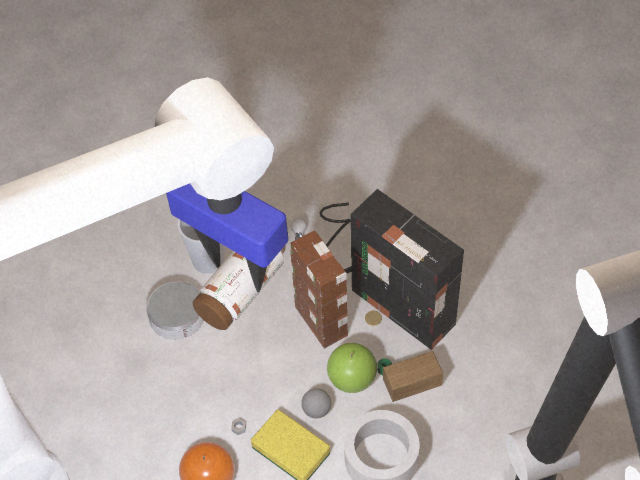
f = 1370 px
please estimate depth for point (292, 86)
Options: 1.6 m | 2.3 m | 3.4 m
2.3 m
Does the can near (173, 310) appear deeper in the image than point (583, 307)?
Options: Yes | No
Yes
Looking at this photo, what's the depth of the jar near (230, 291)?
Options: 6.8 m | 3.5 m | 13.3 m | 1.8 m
1.8 m
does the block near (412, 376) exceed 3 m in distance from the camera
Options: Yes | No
No
